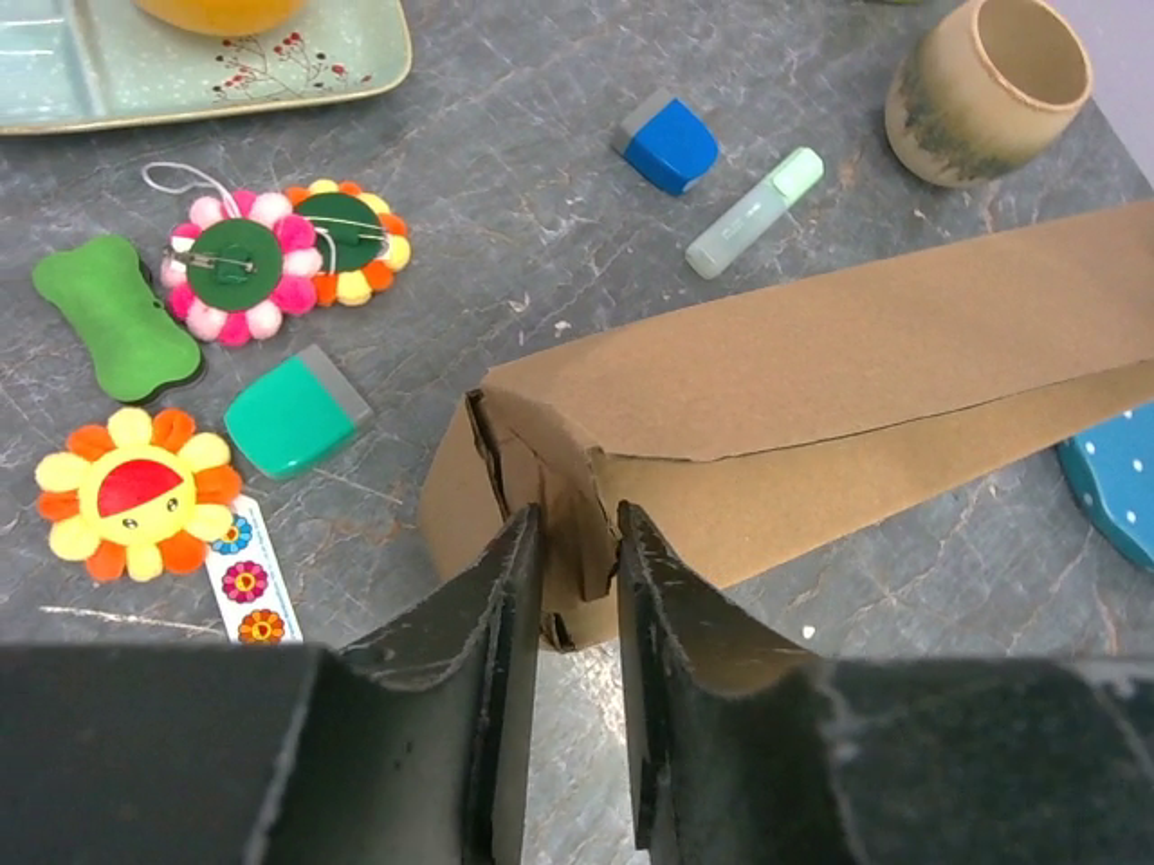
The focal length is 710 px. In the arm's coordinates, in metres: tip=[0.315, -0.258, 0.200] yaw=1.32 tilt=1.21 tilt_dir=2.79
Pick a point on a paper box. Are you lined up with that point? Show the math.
Paper box: pixel (779, 418)
Spot straight below the gripper: (579, 522)
Gap right in the image ≈ 0.036 m
Gap up in the image ≈ 0.018 m
Image right, in the arm's axes = (cos(yaw), sin(yaw)) = (cos(1.32), sin(1.32)) = (0.248, 0.969)
Image up, in the arm's axes = (-sin(yaw), cos(yaw)) = (-0.969, 0.248)
Move = gap right × image right + gap up × image up = 0.036 × (0.248, 0.969) + 0.018 × (-0.969, 0.248) = (-0.009, 0.039) m
Target = tip + move = (0.315, -0.258) + (-0.009, 0.039) = (0.306, -0.219) m
Length of the move = √((-0.009)² + 0.039²) = 0.040 m
Lined up (within 0.02 m)? 0.040 ≥ 0.02, so no
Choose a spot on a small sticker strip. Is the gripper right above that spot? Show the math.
Small sticker strip: pixel (242, 566)
Spot straight below the gripper: (579, 522)
Gap right in the image ≈ -0.098 m
Gap up in the image ≈ 0.011 m, ignoring height (the point only appears below the landing spot because of the viewpoint)
Image right, in the arm's axes = (cos(yaw), sin(yaw)) = (cos(1.32), sin(1.32)) = (0.248, 0.969)
Image up, in the arm's axes = (-sin(yaw), cos(yaw)) = (-0.969, 0.248)
Move = gap right × image right + gap up × image up = -0.098 × (0.248, 0.969) + 0.011 × (-0.969, 0.248) = (-0.035, -0.092) m
Target = tip + move = (0.315, -0.258) + (-0.035, -0.092) = (0.280, -0.350) m
Length of the move = √((-0.035)² + (-0.092)²) = 0.098 m
Lined up (within 0.02 m)? 0.098 ≥ 0.02, so no
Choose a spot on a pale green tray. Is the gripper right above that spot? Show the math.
Pale green tray: pixel (85, 63)
Spot straight below the gripper: (579, 522)
Gap right in the image ≈ -0.192 m
Gap up in the image ≈ 0.234 m
Image right, in the arm's axes = (cos(yaw), sin(yaw)) = (cos(1.32), sin(1.32)) = (0.248, 0.969)
Image up, in the arm's axes = (-sin(yaw), cos(yaw)) = (-0.969, 0.248)
Move = gap right × image right + gap up × image up = -0.192 × (0.248, 0.969) + 0.234 × (-0.969, 0.248) = (-0.274, -0.128) m
Target = tip + move = (0.315, -0.258) + (-0.274, -0.128) = (0.041, -0.386) m
Length of the move = √((-0.274)² + (-0.128)²) = 0.302 m
Lined up (within 0.02 m)? 0.302 ≥ 0.02, so no
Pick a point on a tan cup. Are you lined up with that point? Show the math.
Tan cup: pixel (992, 85)
Spot straight below the gripper: (579, 522)
Gap right in the image ≈ 0.262 m
Gap up in the image ≈ 0.277 m
Image right, in the arm's axes = (cos(yaw), sin(yaw)) = (cos(1.32), sin(1.32)) = (0.248, 0.969)
Image up, in the arm's axes = (-sin(yaw), cos(yaw)) = (-0.969, 0.248)
Move = gap right × image right + gap up × image up = 0.262 × (0.248, 0.969) + 0.277 × (-0.969, 0.248) = (-0.203, 0.323) m
Target = tip + move = (0.315, -0.258) + (-0.203, 0.323) = (0.112, 0.065) m
Length of the move = √((-0.203)² + 0.323²) = 0.381 m
Lined up (within 0.02 m)? 0.381 ≥ 0.02, so no
